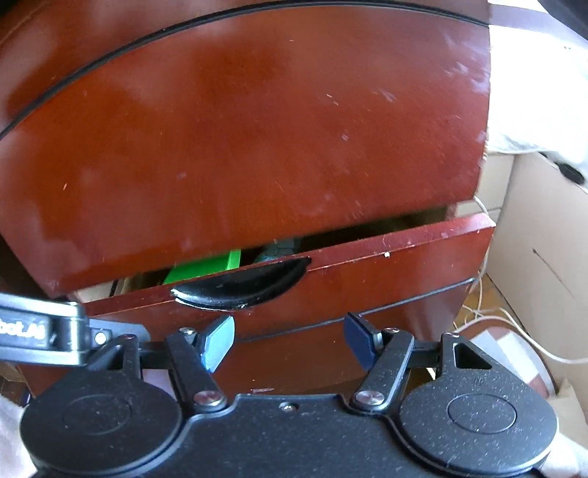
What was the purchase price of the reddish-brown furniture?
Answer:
The purchase price of the furniture cannot be determined from the photo.
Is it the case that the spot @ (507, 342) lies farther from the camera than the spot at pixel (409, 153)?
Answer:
Yep
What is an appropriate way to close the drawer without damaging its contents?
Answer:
Push its front inward gently.
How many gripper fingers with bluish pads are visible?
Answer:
Two.
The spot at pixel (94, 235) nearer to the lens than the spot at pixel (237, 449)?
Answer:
Nope
